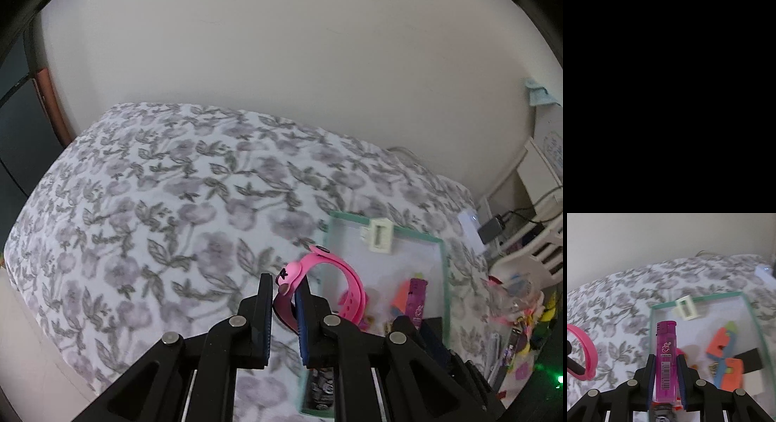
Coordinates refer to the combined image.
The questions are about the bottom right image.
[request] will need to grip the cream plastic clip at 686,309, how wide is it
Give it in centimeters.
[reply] The cream plastic clip at 686,309: about 5.1cm.
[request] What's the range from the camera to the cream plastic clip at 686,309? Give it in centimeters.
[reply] 28.9cm or so.
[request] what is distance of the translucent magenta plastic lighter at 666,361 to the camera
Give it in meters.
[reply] The translucent magenta plastic lighter at 666,361 sits about 0.115m away.
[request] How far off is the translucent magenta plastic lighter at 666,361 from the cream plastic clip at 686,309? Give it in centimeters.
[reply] Approximately 19.3cm.
